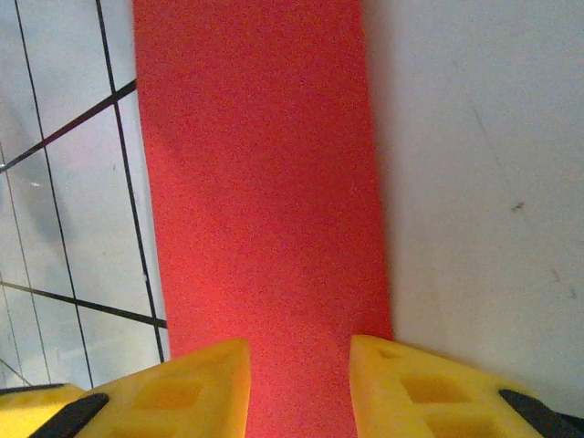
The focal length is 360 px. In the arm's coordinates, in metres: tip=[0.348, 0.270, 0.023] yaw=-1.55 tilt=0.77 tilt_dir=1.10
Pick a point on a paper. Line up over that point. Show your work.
Paper: at (256, 182)
Spot straight below the gripper: (316, 346)
Error right in the image ≈ -0.018 m
Error up in the image ≈ 0.044 m
Image right, in the arm's axes = (cos(yaw), sin(yaw)) = (cos(-1.55), sin(-1.55)) = (0.021, -1.000)
Image up, in the arm's axes = (-sin(yaw), cos(yaw)) = (1.000, 0.021)
Move = error right × image right + error up × image up = -0.018 × (0.021, -1.000) + 0.044 × (1.000, 0.021) = (0.044, 0.019) m
Target = tip + move = (0.348, 0.270) + (0.044, 0.019) = (0.392, 0.289) m
Distance to move = √(0.044² + 0.019²) = 0.048 m
Lined up before moving (within 0.02 m)? 0.048 ≥ 0.02, so no
